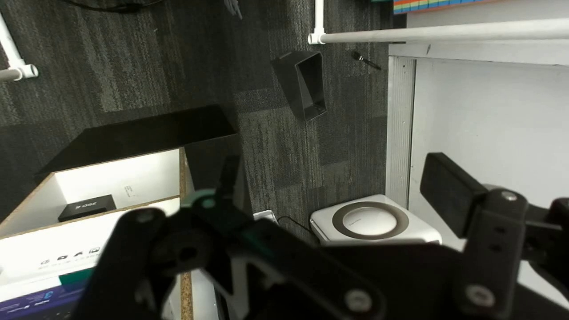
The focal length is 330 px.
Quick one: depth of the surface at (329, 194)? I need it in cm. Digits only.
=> 196.3
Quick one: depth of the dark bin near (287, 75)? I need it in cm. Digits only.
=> 159.1
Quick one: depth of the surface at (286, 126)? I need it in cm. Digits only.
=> 175.8
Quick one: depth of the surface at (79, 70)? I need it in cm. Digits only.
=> 141.1
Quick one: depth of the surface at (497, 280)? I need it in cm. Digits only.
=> 7.4
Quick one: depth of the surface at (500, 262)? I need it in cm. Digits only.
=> 7.9
